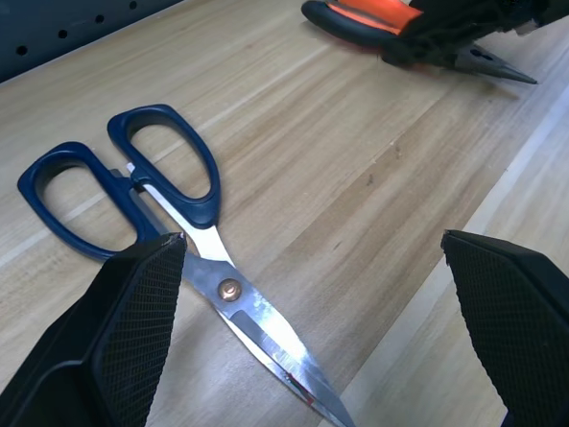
[request] Can you estimate how far the surface at (x=161, y=421) is from the surface at (x=445, y=177)?
[reply] ~17.9 centimeters
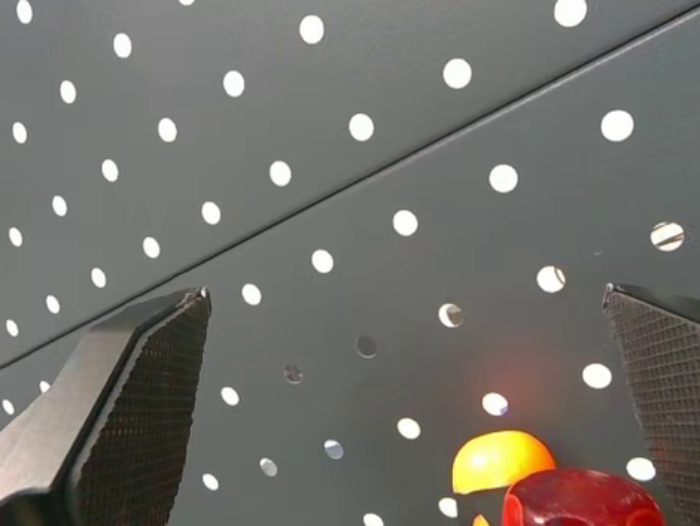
[request] Can you estimate how far the surface at (x=669, y=245) is from the surface at (x=279, y=93)?
[reply] ~9.1 centimeters
